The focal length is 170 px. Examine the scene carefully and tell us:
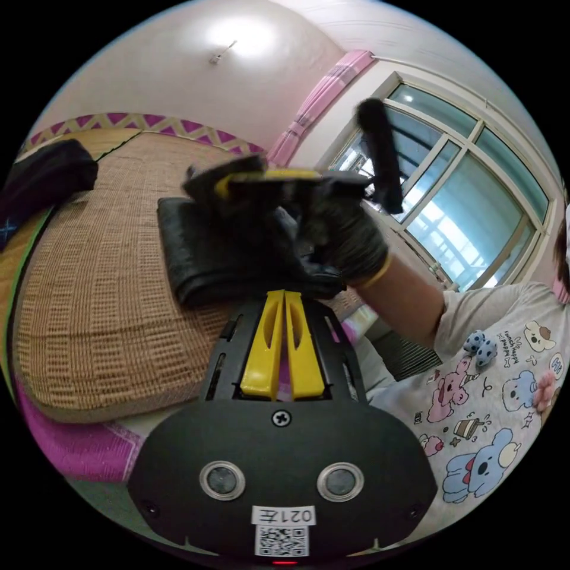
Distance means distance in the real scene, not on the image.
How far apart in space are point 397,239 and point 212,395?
6.072 feet

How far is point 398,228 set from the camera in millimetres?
1423

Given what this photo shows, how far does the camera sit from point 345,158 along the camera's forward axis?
1.801 m

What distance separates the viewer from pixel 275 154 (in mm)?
1939

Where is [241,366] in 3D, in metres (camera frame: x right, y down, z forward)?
(-0.021, 0.035, 0.069)

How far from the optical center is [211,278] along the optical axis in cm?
23.8

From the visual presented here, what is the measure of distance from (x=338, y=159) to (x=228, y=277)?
7.934 ft

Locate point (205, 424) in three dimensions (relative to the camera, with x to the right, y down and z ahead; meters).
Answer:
(-0.029, 0.046, 0.041)

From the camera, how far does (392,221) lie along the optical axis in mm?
1452

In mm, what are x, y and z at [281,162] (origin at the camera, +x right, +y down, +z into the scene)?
(-108, -1835, 2030)

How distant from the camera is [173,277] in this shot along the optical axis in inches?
9.01

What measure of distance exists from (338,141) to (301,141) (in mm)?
553

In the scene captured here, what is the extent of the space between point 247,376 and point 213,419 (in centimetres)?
2.4

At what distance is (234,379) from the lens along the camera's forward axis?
6.3 cm

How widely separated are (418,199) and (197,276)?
2065 millimetres

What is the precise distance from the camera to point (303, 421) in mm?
45

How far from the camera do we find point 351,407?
4.8 centimetres
